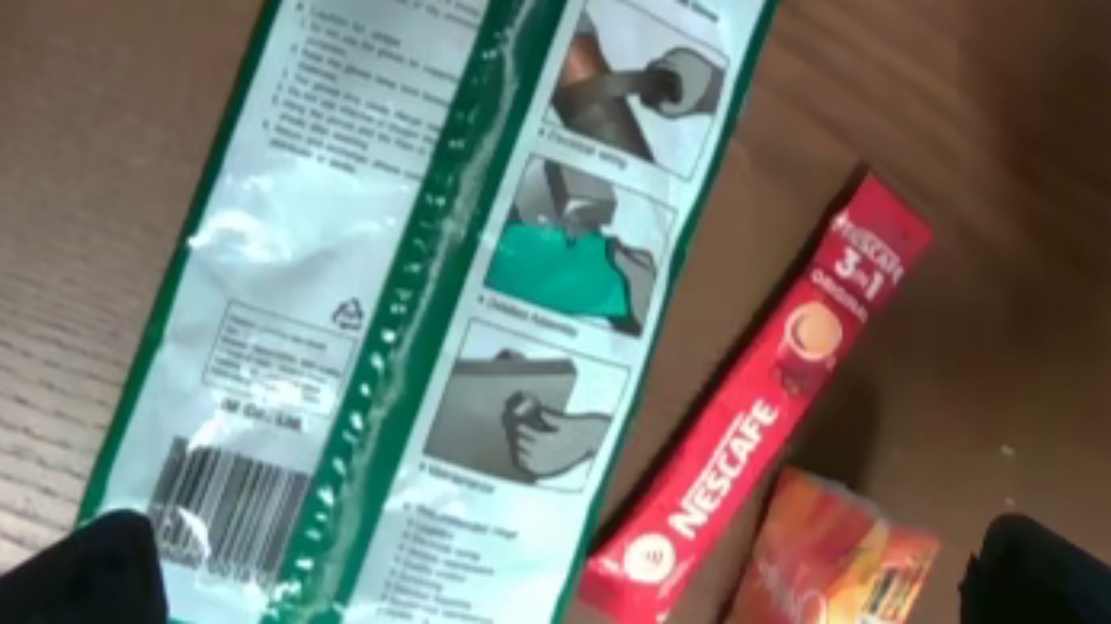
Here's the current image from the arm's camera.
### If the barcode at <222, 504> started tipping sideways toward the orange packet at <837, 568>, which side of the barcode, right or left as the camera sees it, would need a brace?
right

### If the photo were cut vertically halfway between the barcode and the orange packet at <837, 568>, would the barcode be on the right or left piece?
left

